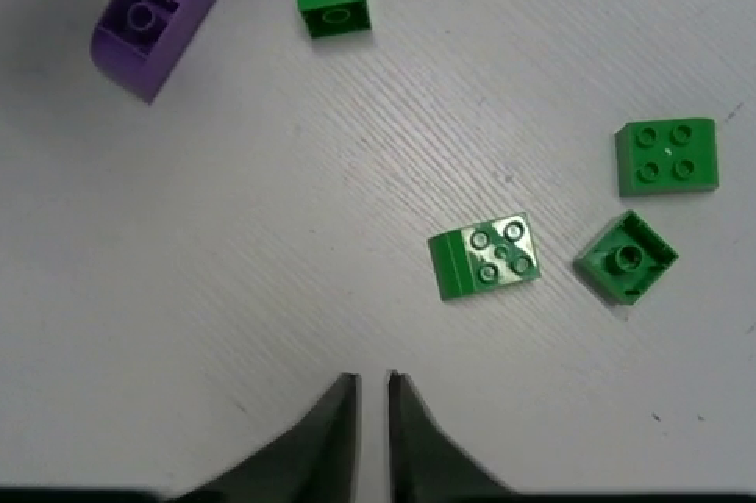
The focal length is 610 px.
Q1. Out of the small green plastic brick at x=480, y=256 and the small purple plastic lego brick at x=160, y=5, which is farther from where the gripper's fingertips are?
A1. The small purple plastic lego brick

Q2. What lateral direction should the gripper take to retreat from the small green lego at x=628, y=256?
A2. Left

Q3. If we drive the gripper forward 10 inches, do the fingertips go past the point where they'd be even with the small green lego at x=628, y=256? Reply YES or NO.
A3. YES

